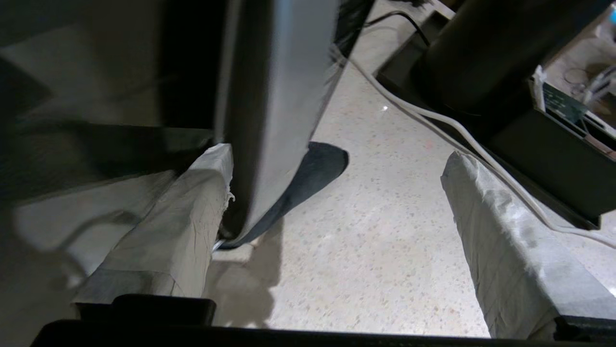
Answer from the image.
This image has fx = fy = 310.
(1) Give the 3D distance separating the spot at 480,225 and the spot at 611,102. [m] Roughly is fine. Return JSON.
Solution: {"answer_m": 2.37}
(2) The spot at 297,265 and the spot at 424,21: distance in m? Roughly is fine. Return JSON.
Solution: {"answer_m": 0.47}
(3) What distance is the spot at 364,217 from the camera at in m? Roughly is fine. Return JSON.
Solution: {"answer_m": 0.32}
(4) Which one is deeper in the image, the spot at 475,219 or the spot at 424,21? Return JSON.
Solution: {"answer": "spot at 424,21"}
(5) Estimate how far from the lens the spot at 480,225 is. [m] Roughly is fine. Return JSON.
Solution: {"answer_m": 0.10}
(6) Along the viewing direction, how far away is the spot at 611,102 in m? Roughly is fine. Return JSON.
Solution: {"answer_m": 1.73}
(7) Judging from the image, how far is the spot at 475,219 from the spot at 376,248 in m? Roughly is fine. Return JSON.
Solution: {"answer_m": 0.21}
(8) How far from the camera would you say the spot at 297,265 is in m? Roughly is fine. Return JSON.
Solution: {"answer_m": 0.28}
